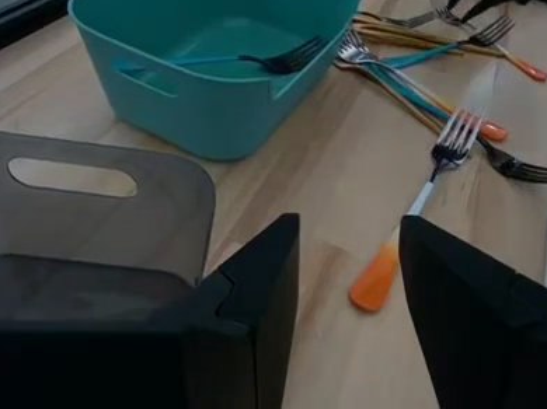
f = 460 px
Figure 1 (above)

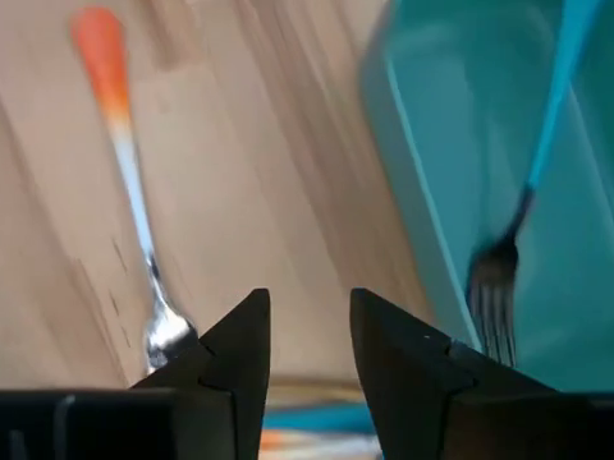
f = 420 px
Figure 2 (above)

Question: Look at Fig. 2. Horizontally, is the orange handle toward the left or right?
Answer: Left

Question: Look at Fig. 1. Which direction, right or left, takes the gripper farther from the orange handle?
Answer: Left

